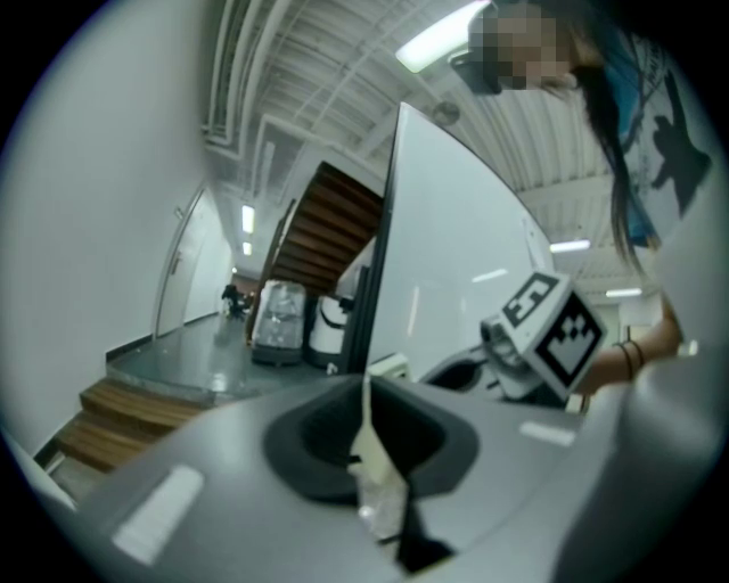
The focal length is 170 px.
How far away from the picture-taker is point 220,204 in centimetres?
233.7

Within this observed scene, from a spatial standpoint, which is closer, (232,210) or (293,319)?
(293,319)

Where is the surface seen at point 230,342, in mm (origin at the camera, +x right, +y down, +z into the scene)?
(-2250, 849, 2331)

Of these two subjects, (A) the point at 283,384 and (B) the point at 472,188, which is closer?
(B) the point at 472,188

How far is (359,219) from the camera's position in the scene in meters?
2.525

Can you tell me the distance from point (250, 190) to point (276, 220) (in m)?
0.827

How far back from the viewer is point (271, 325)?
6.785ft

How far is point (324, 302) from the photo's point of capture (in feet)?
8.153

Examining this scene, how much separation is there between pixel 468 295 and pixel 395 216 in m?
0.237

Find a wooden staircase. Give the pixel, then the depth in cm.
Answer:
[324,233], 258.7 cm

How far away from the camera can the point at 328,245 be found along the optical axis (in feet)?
9.077

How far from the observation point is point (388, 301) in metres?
0.280

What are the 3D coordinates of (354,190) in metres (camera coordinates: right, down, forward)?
(-0.165, -1.328, 2.080)

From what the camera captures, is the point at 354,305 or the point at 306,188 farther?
the point at 306,188

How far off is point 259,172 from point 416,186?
256.1 centimetres

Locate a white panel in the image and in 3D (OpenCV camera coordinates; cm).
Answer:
[456, 251], at (20.0, -9.0, 35.6)

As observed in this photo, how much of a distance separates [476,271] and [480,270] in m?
0.016

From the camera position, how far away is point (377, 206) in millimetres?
2320

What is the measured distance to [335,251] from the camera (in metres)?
2.896
